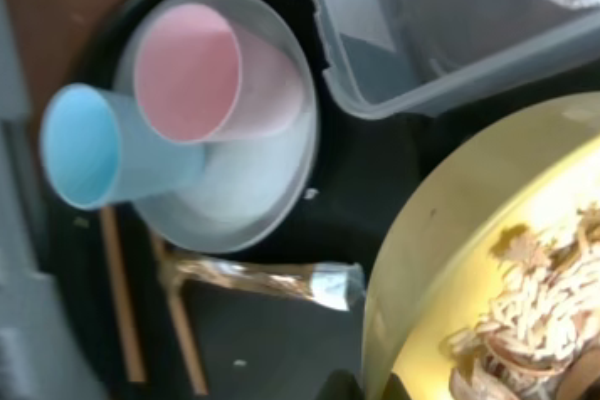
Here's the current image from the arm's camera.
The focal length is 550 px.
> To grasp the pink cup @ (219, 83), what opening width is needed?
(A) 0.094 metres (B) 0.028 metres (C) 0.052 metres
(A) 0.094 metres
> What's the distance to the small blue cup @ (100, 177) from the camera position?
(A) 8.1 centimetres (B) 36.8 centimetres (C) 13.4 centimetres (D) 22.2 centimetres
(B) 36.8 centimetres
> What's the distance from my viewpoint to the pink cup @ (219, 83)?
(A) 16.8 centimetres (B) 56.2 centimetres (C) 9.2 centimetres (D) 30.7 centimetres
(D) 30.7 centimetres
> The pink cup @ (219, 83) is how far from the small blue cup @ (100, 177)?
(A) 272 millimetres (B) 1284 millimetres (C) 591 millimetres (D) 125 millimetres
(D) 125 millimetres
